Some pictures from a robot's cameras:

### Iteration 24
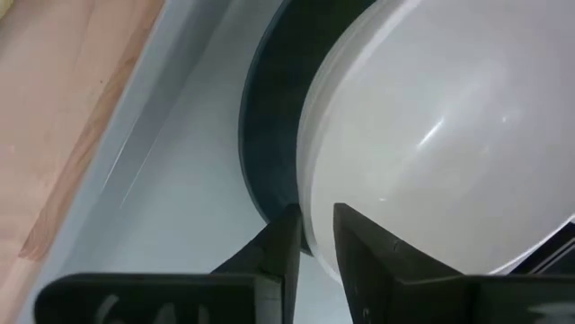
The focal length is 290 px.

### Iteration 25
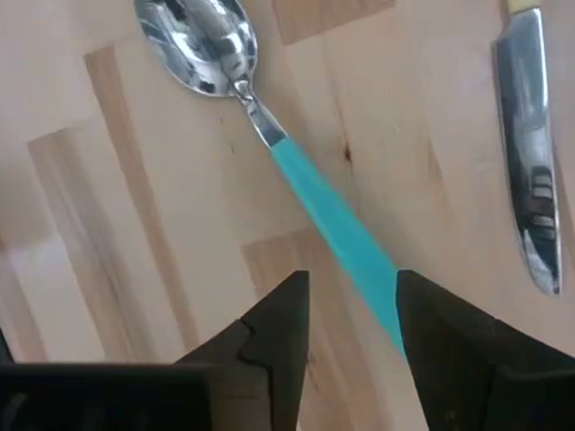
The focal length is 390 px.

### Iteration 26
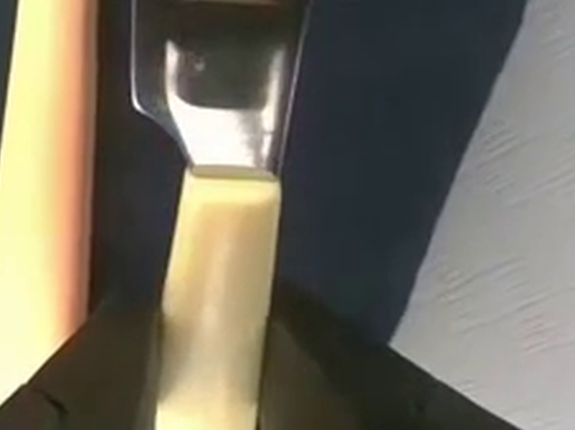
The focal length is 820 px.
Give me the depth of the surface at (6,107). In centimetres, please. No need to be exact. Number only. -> 12
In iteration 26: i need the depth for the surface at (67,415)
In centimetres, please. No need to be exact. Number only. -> 7
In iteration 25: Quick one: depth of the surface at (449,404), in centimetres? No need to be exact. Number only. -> 7
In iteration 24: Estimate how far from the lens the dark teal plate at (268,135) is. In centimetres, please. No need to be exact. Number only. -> 13
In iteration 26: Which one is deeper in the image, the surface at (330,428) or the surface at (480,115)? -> surface at (480,115)
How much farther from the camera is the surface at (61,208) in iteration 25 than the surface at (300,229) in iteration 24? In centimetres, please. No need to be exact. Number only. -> 10
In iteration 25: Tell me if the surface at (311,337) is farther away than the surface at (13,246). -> no
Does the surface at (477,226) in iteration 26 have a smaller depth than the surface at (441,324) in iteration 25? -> no
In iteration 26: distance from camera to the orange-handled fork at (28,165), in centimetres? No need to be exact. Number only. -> 12
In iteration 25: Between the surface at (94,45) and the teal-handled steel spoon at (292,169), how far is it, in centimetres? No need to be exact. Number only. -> 10
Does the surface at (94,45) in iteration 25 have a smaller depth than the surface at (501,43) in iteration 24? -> no
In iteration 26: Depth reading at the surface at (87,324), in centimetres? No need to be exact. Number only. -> 9
